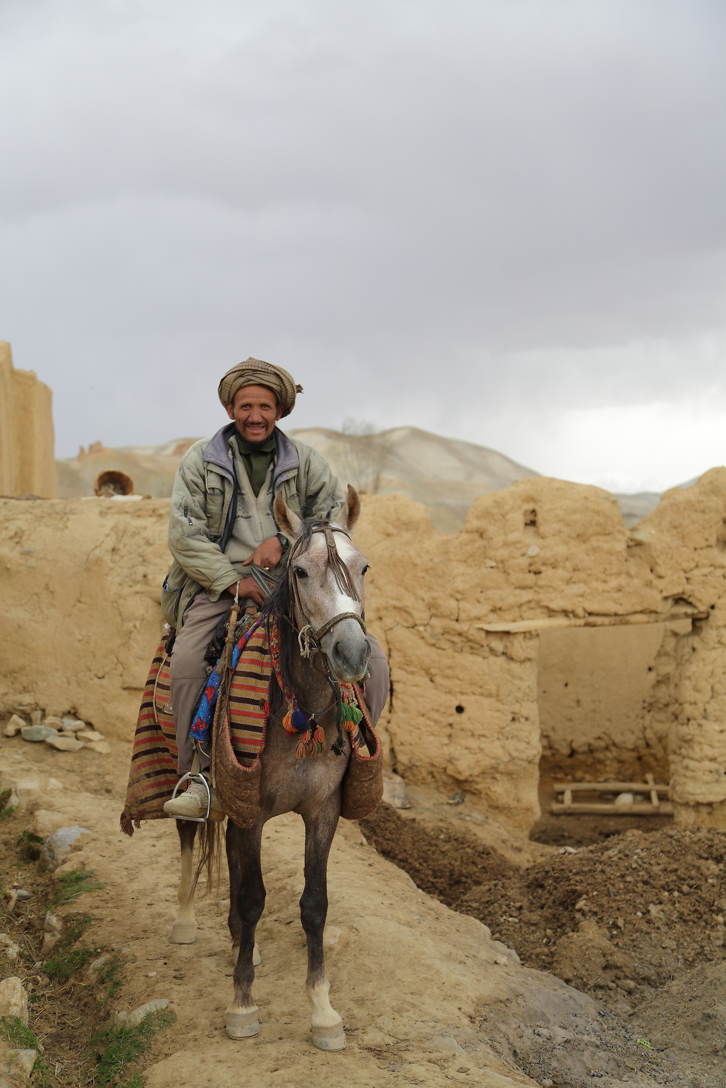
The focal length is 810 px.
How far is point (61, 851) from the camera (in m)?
4.727
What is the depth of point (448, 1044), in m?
3.074
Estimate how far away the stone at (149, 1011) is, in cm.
316.6
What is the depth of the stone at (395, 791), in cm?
697.7
